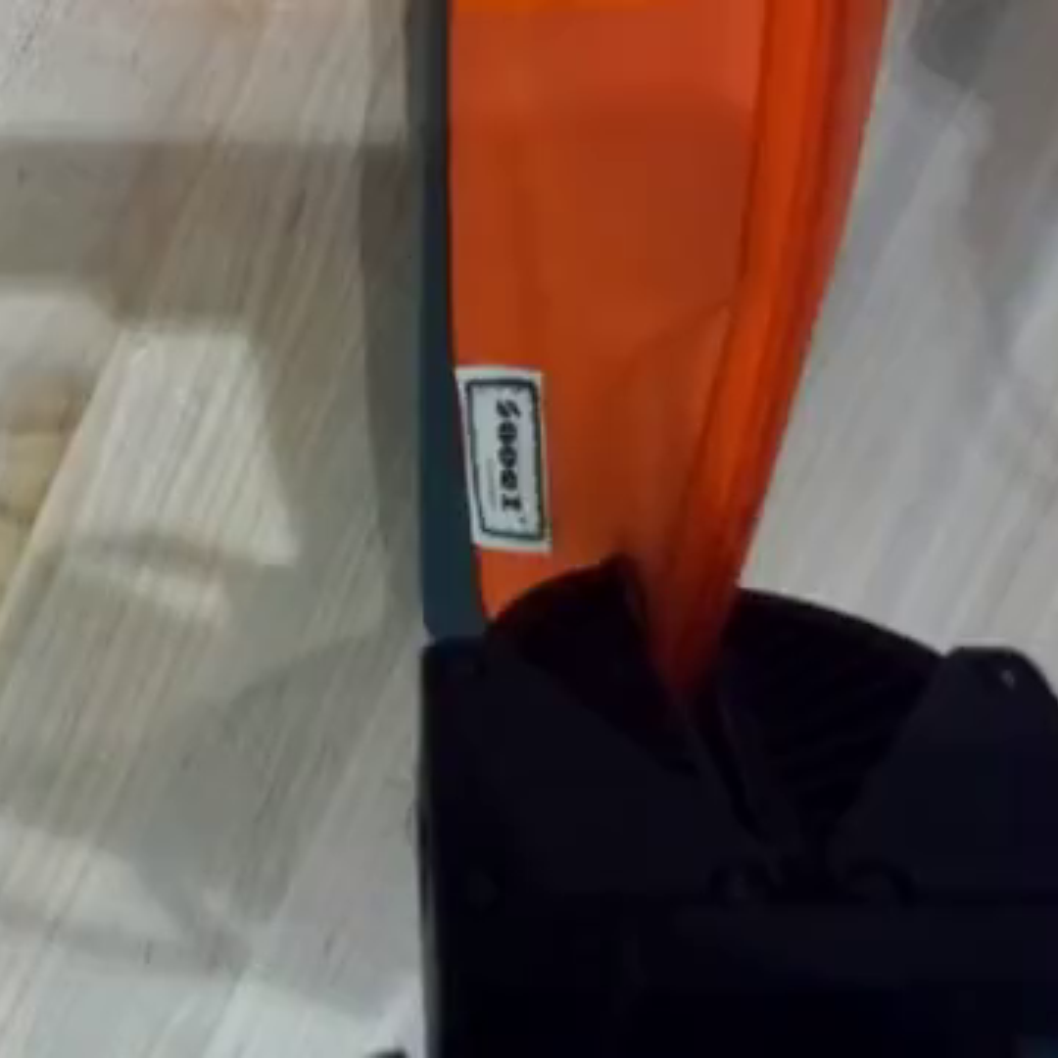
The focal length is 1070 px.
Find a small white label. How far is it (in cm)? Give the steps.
Position in the image: (498, 456)
Opposite edges: (498, 367), (508, 548)
Span in the image = √((508 − 498)² + (548 − 367)²) = 181 px
Real span ≈ 3.5 cm
Distance from the camera = focal length × real span / span in the image = 1070 × 3.5 / 181 = 20.7 cm
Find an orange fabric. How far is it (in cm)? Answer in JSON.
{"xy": [603, 295], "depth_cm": 18.8}
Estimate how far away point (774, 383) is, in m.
0.171
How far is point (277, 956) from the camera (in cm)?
27.5
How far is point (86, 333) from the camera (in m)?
0.238
